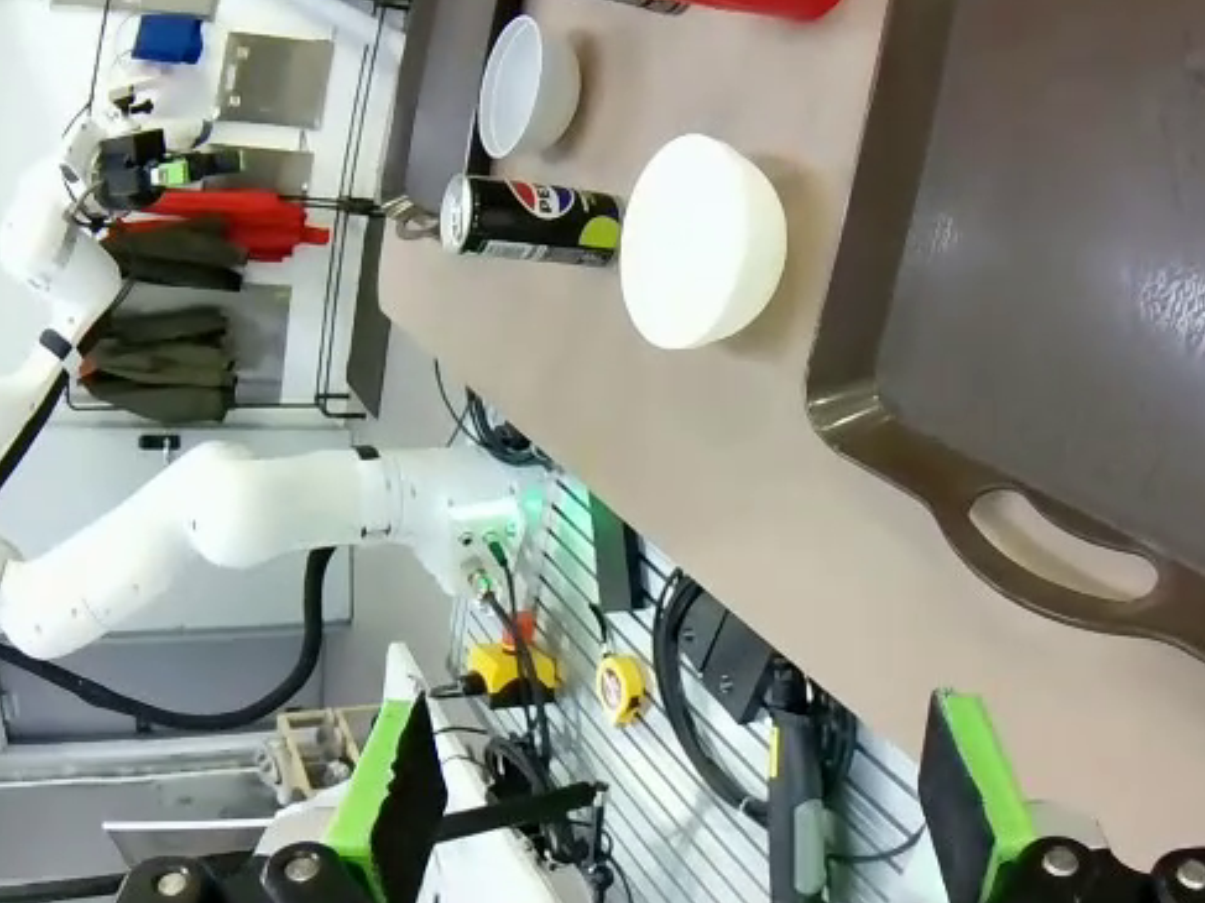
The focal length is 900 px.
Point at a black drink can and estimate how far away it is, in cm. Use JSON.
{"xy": [510, 218], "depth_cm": 54.9}
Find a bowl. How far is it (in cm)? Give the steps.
Location: (701, 253)
Opposite edges: (702, 137), (702, 345)
Span in pixels = 345 − 137 = 208 px
Actual span ≈ 10.7 cm
Depth = focal length × actual span / span in pixels = 900 × 10.7 / 208 = 46.3 cm
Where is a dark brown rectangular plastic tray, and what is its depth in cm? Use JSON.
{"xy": [1136, 298], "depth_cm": 29.3}
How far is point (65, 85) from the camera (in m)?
3.17
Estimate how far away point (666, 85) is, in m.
0.55
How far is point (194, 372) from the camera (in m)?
3.84
